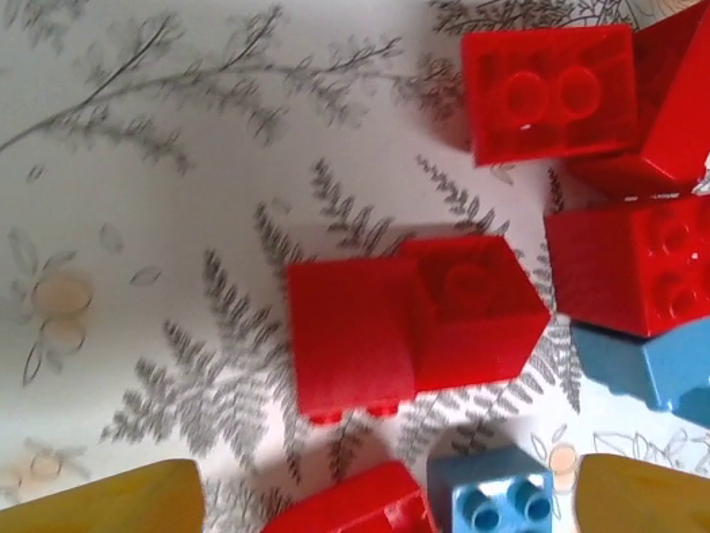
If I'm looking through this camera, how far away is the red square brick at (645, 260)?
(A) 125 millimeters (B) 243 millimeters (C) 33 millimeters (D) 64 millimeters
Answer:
A
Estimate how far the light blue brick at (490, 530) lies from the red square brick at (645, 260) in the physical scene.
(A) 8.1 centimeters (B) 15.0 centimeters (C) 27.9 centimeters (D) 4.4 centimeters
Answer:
A
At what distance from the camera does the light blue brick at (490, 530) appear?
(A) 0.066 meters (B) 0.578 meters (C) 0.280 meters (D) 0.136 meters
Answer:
D
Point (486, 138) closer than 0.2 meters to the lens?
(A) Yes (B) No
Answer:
A
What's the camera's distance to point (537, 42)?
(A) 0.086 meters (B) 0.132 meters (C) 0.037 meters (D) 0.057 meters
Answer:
B
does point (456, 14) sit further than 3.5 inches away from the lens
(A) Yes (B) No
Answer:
A
